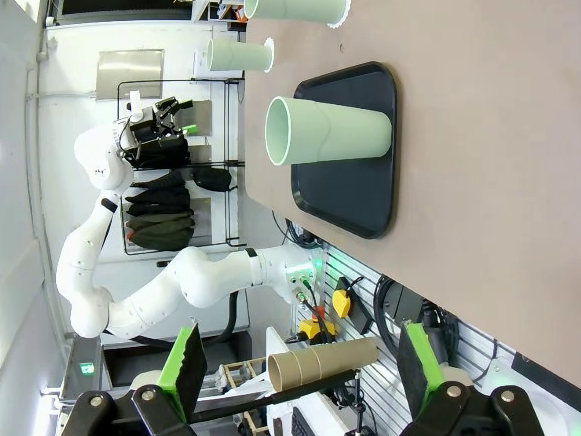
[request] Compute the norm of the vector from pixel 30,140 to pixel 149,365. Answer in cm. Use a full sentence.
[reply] The distance separating pixel 30,140 and pixel 149,365 is roughly 369 centimeters.
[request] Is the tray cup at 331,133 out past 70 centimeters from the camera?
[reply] nope
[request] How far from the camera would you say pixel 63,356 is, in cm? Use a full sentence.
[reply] Pixel 63,356 sits 390 centimeters from the camera.
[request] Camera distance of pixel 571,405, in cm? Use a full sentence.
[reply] The camera sees pixel 571,405 at a depth of 32 centimeters.
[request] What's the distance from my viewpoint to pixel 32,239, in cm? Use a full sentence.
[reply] The range from the camera to pixel 32,239 is 356 centimeters.
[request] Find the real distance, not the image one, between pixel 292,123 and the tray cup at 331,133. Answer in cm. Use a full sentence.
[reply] The 3D distance between pixel 292,123 and the tray cup at 331,133 comes to 5 centimeters.
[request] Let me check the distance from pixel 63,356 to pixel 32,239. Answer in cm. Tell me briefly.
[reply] Straight-line distance, pixel 63,356 to pixel 32,239: 163 centimeters.
